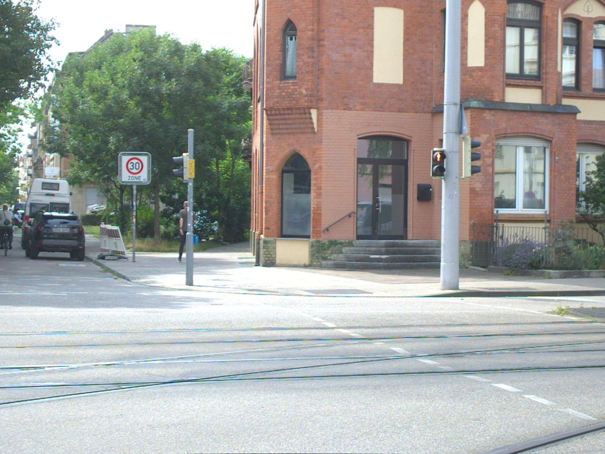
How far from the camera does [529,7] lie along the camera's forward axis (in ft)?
114

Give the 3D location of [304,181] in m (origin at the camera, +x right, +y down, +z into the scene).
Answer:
(0.05, -1.38, 39.31)

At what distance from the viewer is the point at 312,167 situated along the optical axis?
40.4 metres

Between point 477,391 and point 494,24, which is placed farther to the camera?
point 494,24

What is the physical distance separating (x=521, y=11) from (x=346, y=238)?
7.59 metres

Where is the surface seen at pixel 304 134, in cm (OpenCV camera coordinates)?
(5, -248, 3499)

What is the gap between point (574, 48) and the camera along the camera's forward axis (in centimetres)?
3560

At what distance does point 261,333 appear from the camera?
53.1 feet

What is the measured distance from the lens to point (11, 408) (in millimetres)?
9740

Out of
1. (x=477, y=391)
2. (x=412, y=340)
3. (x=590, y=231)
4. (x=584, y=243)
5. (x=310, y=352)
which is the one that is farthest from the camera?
(x=590, y=231)

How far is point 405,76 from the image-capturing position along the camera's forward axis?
35303 mm

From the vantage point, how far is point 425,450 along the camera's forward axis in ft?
27.2

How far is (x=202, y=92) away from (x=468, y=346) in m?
40.7

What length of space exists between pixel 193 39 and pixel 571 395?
4721cm

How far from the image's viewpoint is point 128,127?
6000 cm

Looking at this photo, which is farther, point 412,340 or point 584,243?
point 584,243

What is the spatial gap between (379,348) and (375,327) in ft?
8.88

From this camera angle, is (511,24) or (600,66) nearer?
(511,24)

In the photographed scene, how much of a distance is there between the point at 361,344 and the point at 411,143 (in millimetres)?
25853

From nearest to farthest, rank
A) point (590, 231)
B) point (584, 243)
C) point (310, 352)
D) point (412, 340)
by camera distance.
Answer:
point (310, 352), point (412, 340), point (584, 243), point (590, 231)

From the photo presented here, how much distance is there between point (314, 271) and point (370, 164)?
26.6 feet

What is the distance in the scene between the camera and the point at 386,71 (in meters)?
35.1

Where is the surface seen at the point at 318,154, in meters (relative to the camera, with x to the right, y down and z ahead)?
(0.44, -1.93, 34.68)
